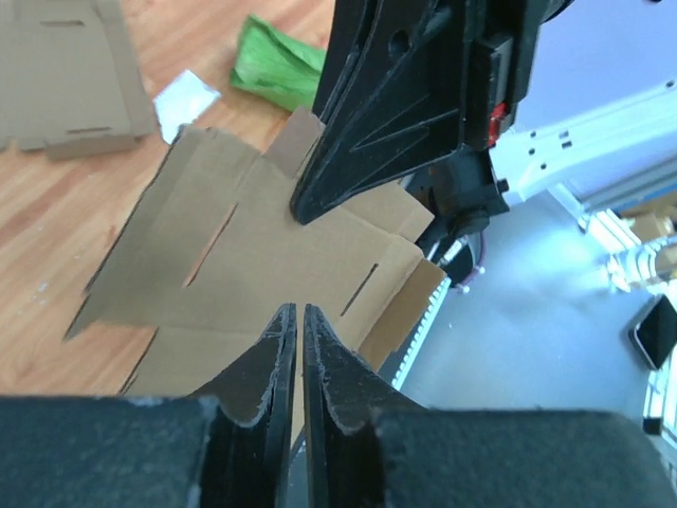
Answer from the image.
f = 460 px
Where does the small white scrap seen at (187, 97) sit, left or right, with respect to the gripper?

left

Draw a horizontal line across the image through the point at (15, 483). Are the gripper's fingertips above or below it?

above

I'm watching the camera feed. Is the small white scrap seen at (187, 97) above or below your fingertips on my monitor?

above

